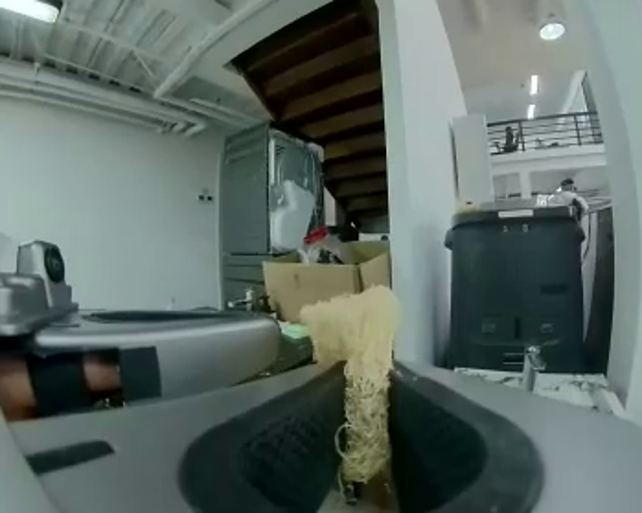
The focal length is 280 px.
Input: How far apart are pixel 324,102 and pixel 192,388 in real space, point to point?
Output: 242.5 centimeters
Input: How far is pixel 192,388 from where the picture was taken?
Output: 11.3 centimeters
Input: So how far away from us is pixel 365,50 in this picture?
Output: 163.0 centimeters
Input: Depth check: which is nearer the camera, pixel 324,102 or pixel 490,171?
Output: Pixel 490,171
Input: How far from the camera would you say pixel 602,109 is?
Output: 56.3 centimeters
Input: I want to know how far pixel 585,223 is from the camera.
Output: 102.8 centimeters
